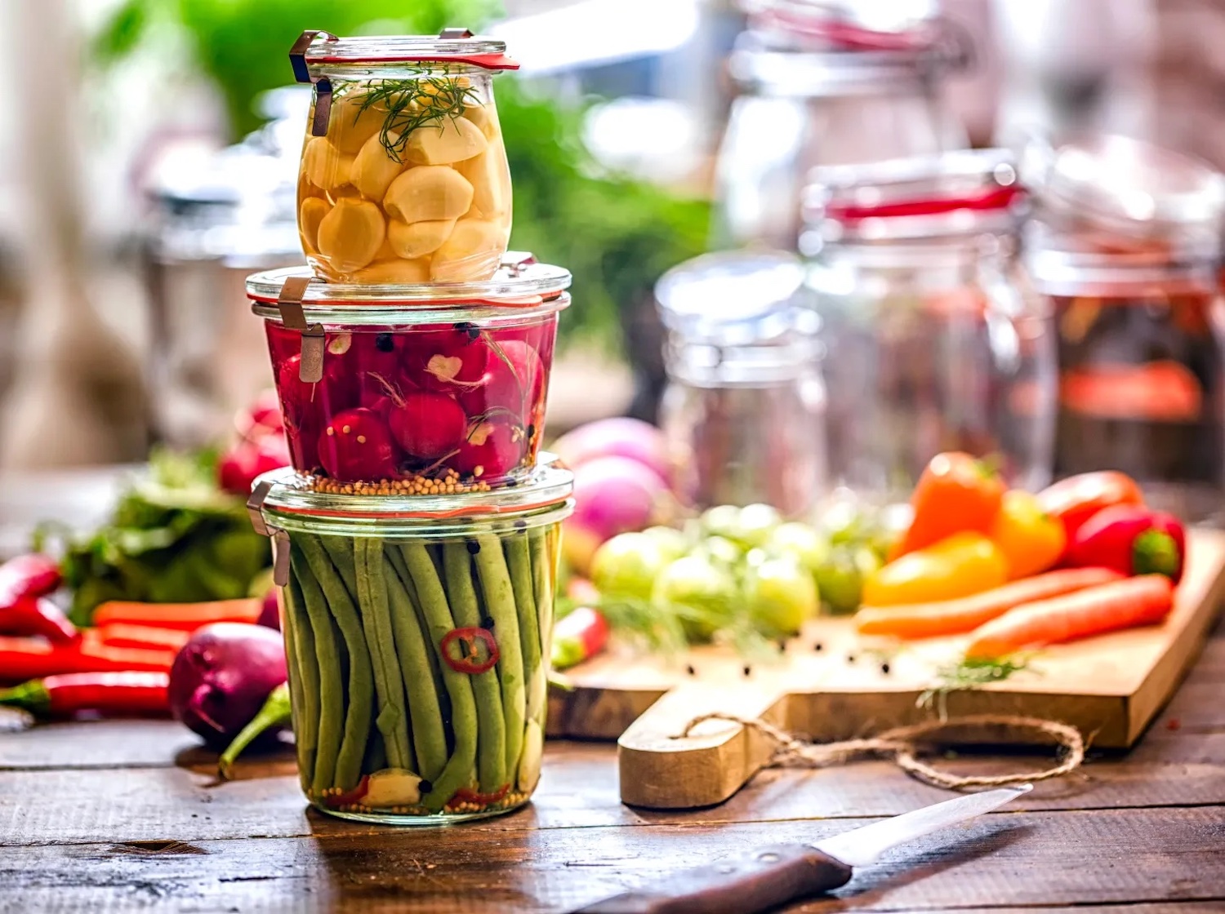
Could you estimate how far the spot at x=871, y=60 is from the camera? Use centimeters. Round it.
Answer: 140 cm
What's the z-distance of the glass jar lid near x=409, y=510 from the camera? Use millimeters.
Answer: 882 mm
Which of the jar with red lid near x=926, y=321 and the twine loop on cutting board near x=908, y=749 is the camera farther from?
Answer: the jar with red lid
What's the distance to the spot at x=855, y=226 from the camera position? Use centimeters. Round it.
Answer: 125 cm
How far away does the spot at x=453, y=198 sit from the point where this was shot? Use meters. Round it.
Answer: 0.86 m
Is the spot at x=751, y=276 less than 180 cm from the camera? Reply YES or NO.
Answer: YES
